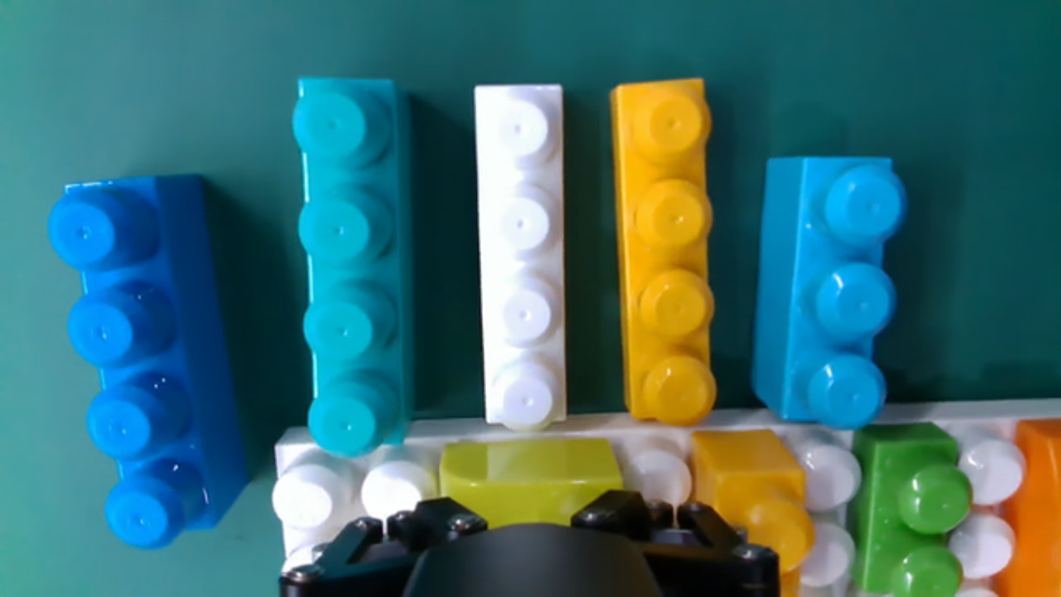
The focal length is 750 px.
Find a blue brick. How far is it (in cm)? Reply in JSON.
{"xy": [126, 224], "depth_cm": 23.7}
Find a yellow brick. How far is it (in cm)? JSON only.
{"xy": [660, 116], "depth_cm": 25.4}
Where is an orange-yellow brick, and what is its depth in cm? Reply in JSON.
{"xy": [750, 475], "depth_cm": 25.4}
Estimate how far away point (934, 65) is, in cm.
29.1
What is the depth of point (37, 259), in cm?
29.3
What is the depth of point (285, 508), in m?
0.267
